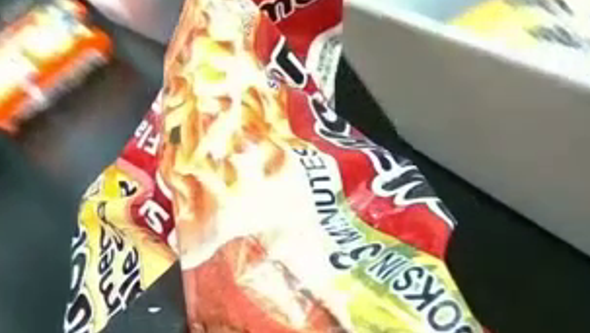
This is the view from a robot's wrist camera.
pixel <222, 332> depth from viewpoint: 0.076 m.
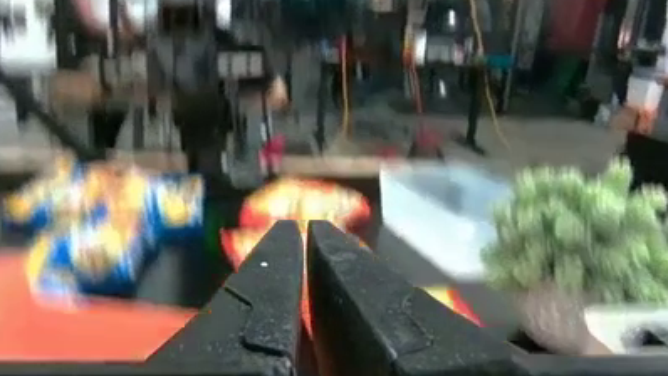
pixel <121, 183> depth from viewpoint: 0.652 m.
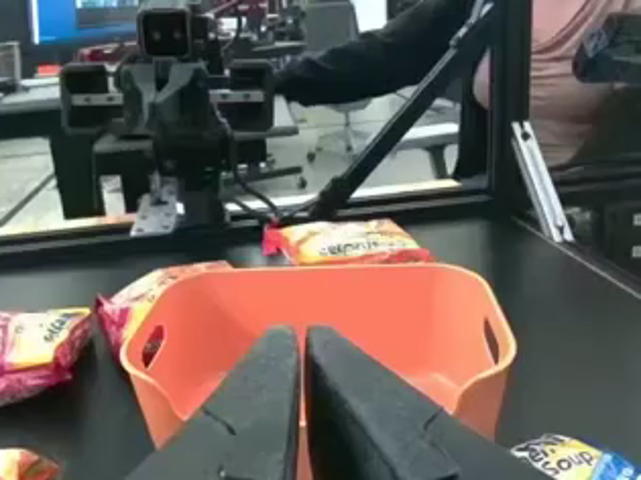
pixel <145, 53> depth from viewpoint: 0.569 m.
